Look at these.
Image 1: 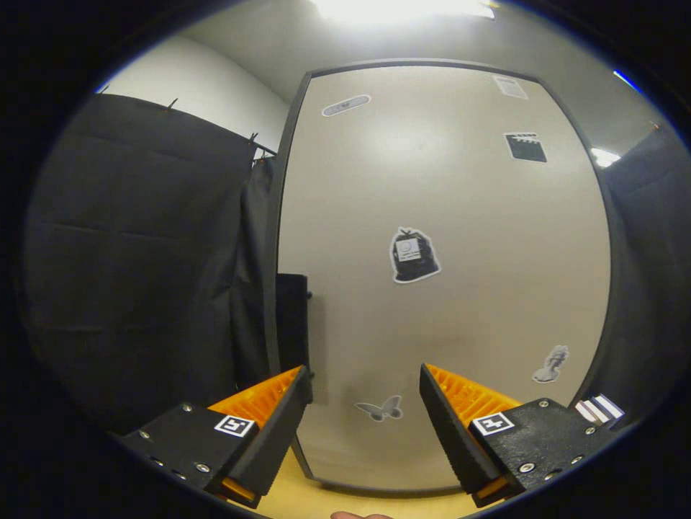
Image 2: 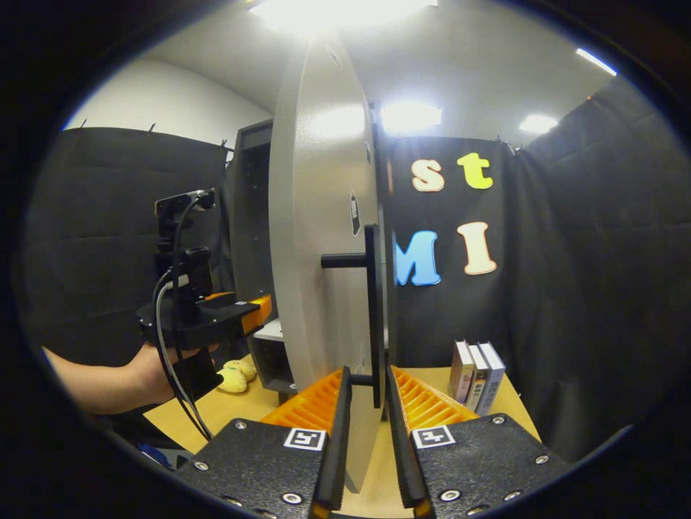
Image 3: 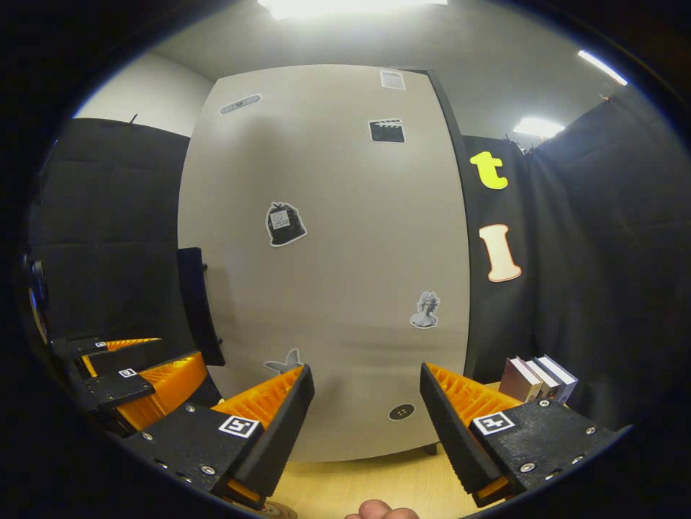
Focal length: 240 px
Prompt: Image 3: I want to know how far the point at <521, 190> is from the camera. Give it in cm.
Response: 82.4 cm.

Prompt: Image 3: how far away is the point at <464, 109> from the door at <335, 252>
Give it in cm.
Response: 156.7 cm.

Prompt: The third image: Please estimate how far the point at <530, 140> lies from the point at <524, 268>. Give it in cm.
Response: 86.7 cm.

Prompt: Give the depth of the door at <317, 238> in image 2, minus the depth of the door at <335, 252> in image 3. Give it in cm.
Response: -13.3 cm.

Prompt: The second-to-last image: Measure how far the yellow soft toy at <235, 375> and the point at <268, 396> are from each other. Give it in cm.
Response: 12.4 cm.

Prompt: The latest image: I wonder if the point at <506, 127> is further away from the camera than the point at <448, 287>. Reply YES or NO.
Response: YES.

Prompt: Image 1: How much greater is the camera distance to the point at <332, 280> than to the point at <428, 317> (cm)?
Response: 3.0 cm.

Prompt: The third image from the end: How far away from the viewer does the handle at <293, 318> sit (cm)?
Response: 19.4 cm.

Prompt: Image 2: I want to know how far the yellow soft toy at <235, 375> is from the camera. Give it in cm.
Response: 54.8 cm.

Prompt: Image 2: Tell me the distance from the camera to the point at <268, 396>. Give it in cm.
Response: 56.3 cm.

